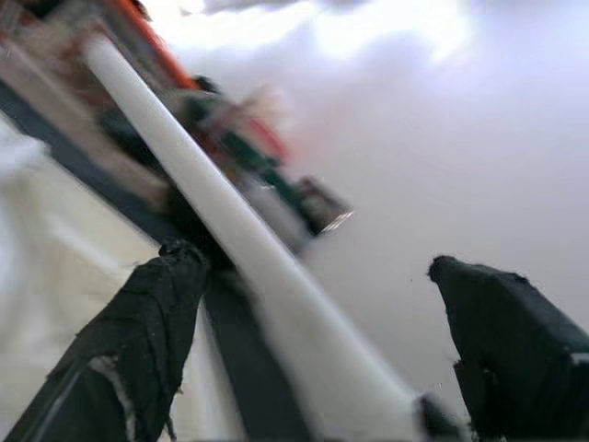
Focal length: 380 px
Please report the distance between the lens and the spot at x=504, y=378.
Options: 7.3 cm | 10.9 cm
7.3 cm
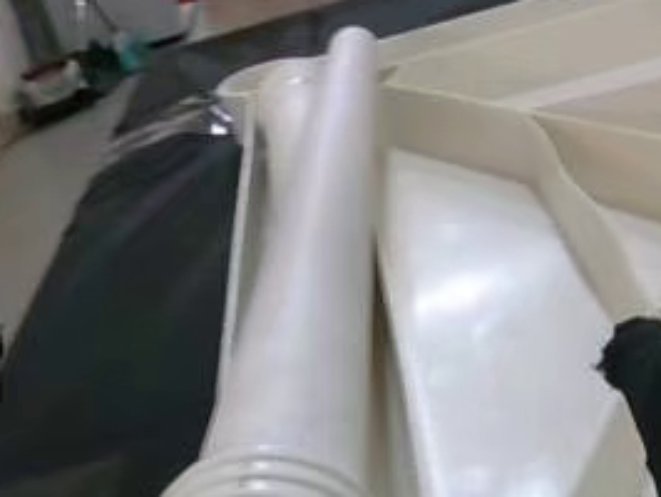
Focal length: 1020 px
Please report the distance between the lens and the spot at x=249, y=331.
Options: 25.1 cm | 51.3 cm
25.1 cm
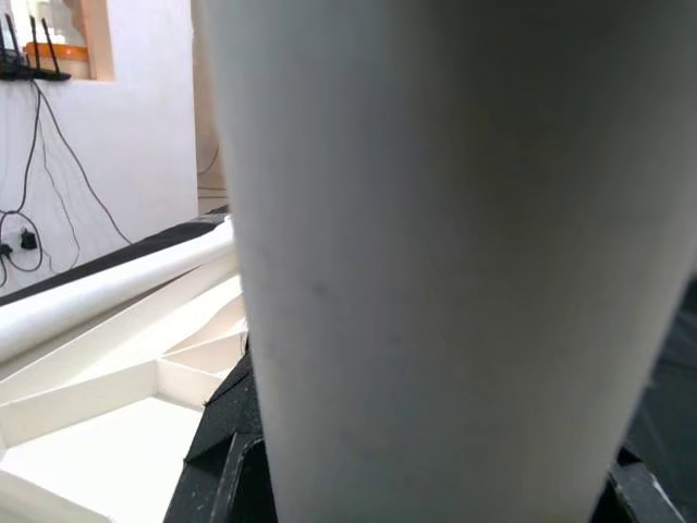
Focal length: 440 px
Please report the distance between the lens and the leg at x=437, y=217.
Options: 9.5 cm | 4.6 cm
4.6 cm
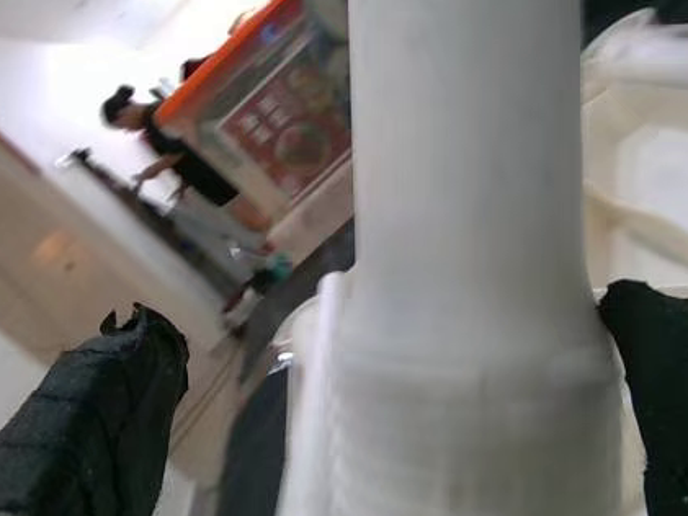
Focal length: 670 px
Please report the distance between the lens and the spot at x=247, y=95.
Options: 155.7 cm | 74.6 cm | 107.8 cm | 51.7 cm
107.8 cm
